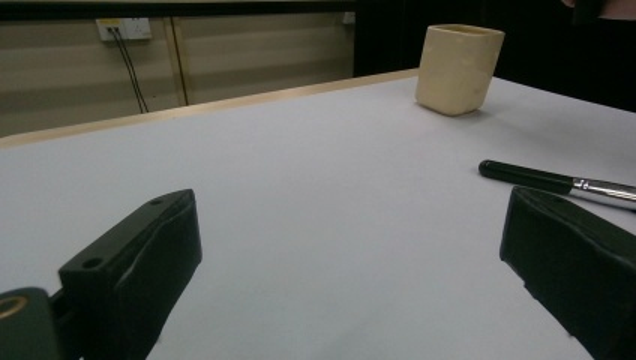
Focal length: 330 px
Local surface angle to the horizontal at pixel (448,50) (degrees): 90°
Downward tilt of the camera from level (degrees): 32°
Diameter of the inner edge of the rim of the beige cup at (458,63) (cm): 8.2 cm
